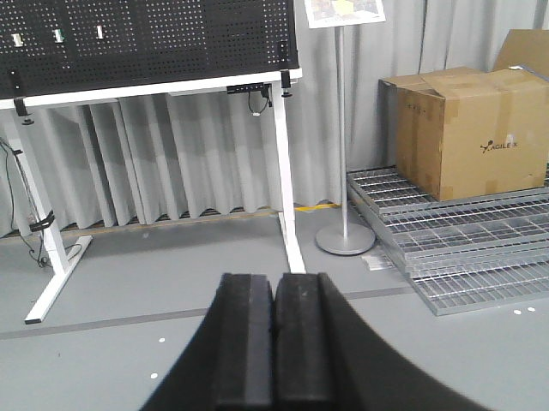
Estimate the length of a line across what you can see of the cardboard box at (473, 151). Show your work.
Actual size ≈ 52.9 cm
Edge pixels: (469, 74), (476, 195)
Apparent size = √((476 − 469)² + (195 − 74)²) = 121 px
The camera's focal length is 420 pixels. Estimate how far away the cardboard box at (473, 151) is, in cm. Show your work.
Distance from the camera = focal length × actual size / apparent size = 420 × 52.9 / 121 = 183.6 cm
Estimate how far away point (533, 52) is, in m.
1.89
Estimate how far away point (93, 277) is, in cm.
189.7
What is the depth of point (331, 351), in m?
0.09
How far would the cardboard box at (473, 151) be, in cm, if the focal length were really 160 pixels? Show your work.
Distance from the camera = focal length × actual size / apparent size = 160 × 52.9 / 121 = 70.0 cm
